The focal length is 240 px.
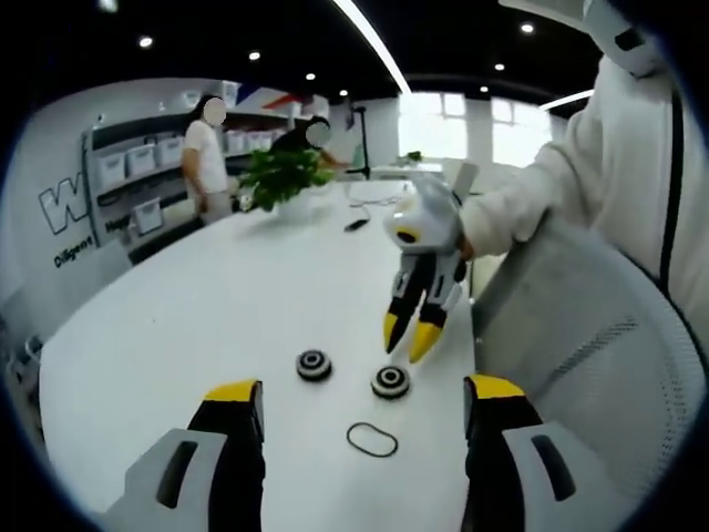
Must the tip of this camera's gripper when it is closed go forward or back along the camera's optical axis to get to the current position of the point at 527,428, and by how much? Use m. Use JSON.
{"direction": "back", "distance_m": 0.061}

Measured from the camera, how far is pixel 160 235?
160.3 cm

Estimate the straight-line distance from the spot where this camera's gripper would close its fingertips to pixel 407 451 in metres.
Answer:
0.132

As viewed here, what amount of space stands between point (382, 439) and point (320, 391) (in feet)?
0.300

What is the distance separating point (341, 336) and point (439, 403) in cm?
16.4

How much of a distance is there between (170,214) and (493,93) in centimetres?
588.2

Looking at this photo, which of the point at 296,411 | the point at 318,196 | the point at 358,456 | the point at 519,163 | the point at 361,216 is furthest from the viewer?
the point at 519,163

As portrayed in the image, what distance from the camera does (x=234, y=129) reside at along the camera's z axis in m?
2.422

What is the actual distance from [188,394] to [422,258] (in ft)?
1.178

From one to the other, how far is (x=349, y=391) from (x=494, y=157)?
522.9 cm

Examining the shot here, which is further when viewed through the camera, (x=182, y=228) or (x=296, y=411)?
(x=182, y=228)

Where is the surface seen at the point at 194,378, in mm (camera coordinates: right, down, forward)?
(-234, 150, 246)

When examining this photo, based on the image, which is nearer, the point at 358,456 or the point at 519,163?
the point at 358,456

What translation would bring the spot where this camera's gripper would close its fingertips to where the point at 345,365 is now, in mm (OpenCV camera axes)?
(-23, 58, 164)

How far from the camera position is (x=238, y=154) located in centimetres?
219.0

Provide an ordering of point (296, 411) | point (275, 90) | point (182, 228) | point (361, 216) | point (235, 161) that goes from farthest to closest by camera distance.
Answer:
1. point (275, 90)
2. point (235, 161)
3. point (182, 228)
4. point (361, 216)
5. point (296, 411)

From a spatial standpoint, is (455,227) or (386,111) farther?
(386,111)

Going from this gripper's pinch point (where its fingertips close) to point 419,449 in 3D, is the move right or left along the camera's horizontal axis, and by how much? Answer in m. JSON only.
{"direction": "right", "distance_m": 0.052}

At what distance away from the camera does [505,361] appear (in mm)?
249

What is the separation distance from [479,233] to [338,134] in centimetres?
484.8

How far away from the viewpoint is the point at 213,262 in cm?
60.2

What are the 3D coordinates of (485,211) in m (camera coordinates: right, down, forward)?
(0.167, -0.082, 0.275)

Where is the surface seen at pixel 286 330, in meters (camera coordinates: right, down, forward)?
(-0.114, 0.089, 0.340)

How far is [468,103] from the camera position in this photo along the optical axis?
360.0cm

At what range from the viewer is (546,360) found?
0.576 ft

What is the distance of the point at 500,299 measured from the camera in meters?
0.316

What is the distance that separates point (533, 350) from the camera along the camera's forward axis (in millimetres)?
205
